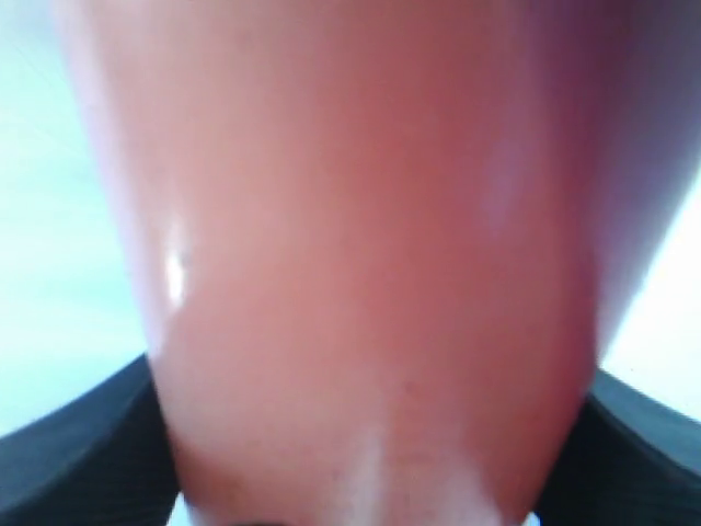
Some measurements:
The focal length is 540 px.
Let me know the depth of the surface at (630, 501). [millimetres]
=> The surface at (630, 501) sits about 74 millimetres away.
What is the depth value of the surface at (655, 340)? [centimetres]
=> It's roughly 38.0 centimetres from the lens.
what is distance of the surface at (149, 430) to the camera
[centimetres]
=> Around 8.5 centimetres.
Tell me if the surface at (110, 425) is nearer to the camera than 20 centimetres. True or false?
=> True
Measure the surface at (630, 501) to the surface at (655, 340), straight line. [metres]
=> Straight line: 0.355 metres.
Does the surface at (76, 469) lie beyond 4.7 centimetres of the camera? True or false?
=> True
